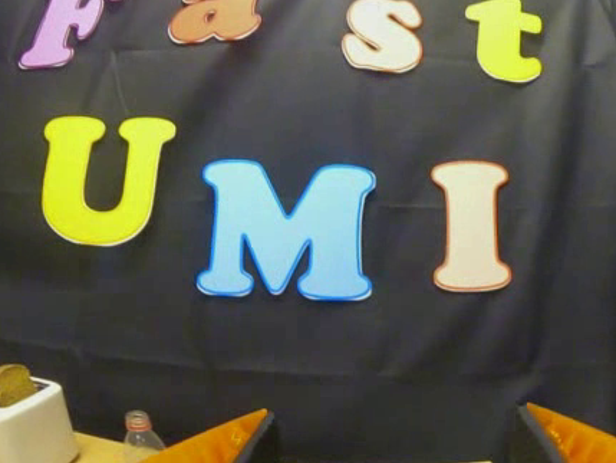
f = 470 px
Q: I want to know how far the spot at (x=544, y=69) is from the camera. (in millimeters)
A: 984 mm
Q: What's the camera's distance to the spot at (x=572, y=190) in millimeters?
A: 925 mm
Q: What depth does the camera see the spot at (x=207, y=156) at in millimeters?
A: 975 mm
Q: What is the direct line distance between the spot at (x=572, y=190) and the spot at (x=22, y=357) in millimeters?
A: 1377 mm
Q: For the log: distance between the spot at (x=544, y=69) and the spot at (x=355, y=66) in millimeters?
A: 483 mm
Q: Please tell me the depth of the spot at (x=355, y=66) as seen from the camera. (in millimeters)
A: 995 mm
